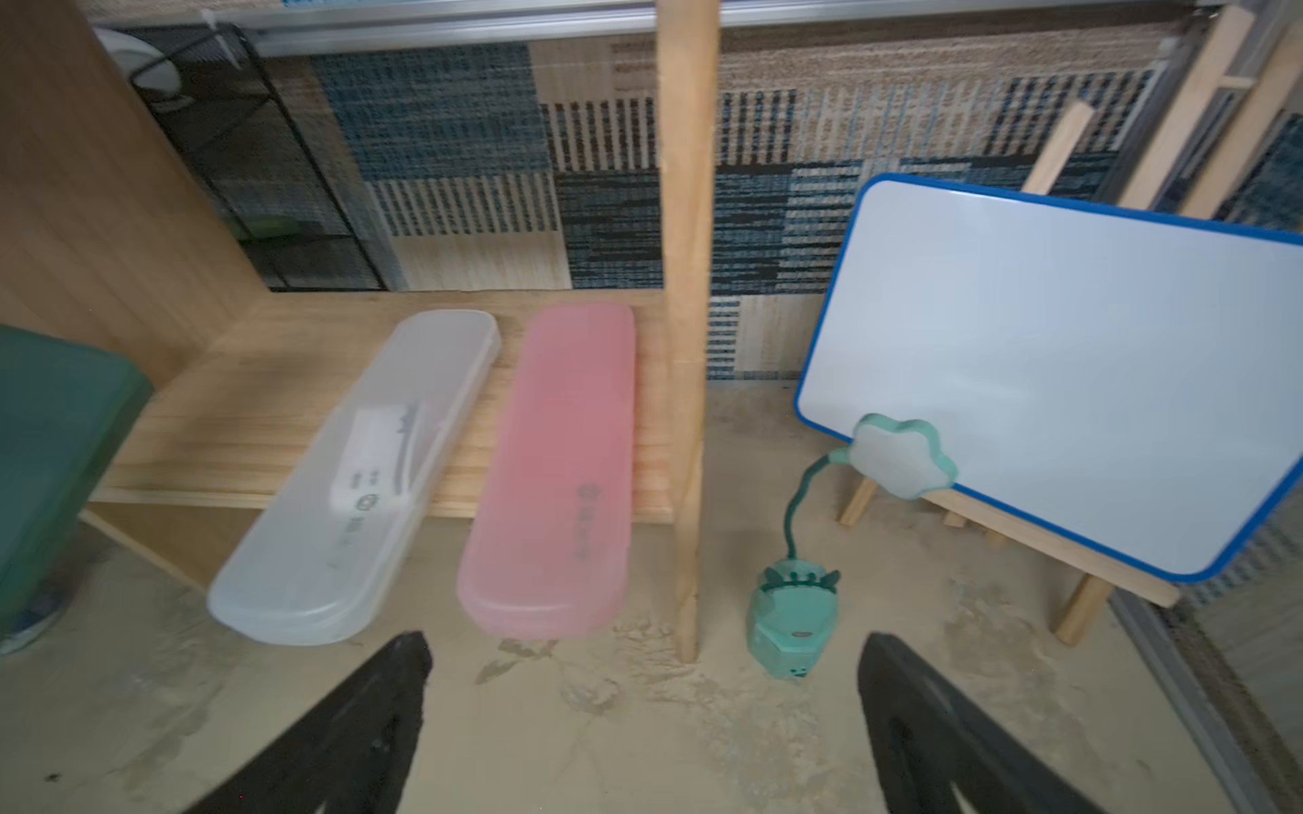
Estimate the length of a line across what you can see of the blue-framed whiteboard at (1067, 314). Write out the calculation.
Physical size ≈ 22.0 cm
Opposite edges: (1036, 523), (1084, 202)
Apparent size = √((1084 - 1036)² + (523 - 202)²) = 325 px
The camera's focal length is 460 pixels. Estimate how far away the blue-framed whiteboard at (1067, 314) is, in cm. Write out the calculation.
Depth = focal length · physical size / apparent size = 460 · 22.0 / 325 = 31.1 cm
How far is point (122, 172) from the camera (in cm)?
30.6
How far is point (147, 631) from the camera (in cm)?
43.3
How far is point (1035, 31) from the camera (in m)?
0.39
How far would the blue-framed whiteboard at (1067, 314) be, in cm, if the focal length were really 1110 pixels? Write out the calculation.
Depth = focal length · physical size / apparent size = 1110 · 22.0 / 325 = 75.1 cm
